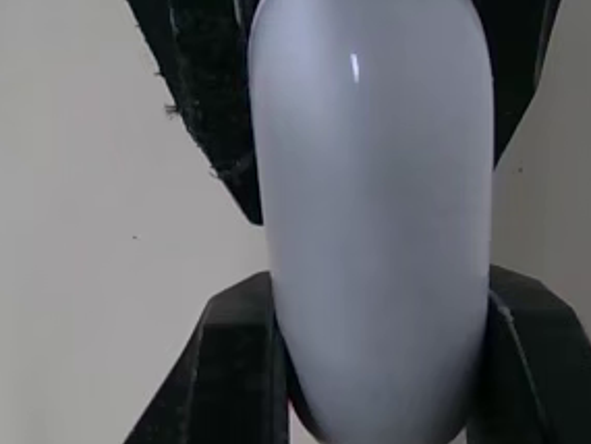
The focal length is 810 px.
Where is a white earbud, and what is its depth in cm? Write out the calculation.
Pixel: (370, 73)
Edges: (262, 196), (489, 184)
Size in pixels = sqrt((489 - 262)^2 + (196 - 184)^2) = 227 px
Real size ≈ 2.0 cm
Depth = focal length * real size / size in pixels = 810 * 2.0 / 227 = 7.1 cm
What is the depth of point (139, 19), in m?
0.074
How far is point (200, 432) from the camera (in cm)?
6.6
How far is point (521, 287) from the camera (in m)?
0.082
